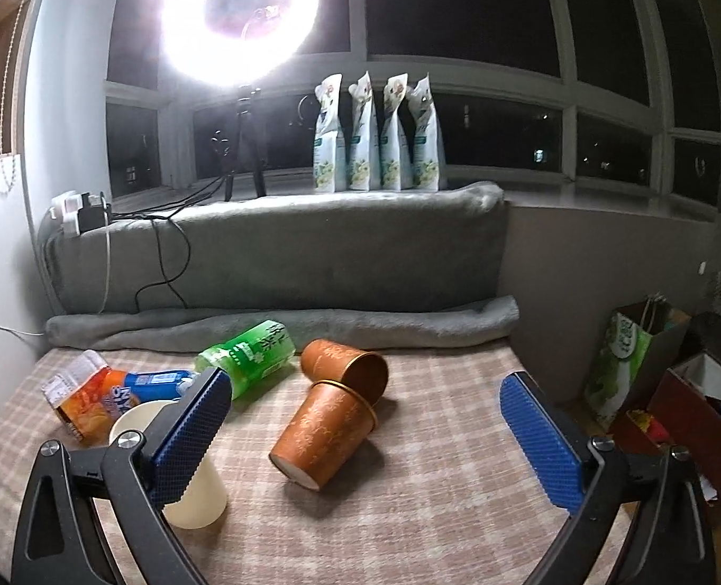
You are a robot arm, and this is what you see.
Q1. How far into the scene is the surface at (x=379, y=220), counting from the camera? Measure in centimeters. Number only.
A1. 41.9

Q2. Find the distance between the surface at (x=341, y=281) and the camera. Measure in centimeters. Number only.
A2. 45.1

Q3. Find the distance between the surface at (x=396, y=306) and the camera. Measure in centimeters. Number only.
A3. 47.0

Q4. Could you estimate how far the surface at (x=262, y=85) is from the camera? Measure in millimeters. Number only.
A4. 942

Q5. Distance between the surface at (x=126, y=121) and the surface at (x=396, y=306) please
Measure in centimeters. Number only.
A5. 100.4

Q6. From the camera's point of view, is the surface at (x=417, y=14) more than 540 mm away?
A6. yes

